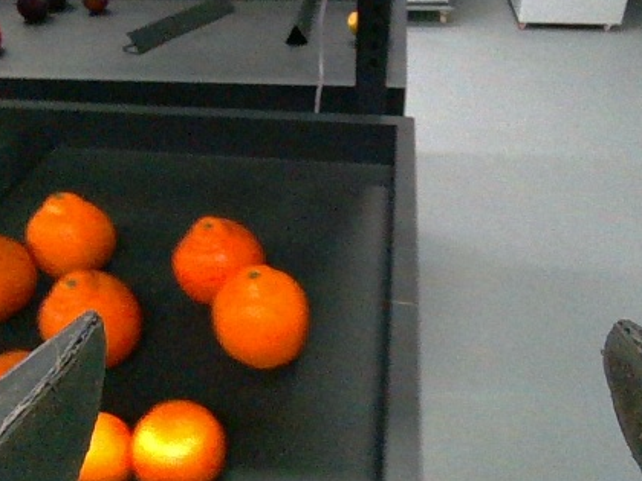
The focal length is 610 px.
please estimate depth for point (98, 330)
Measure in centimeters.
9.7
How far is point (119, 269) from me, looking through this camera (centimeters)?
70.5
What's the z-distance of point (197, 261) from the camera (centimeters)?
61.7
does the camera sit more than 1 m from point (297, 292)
nope
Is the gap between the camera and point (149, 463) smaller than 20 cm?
nope
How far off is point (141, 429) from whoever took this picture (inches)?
19.0
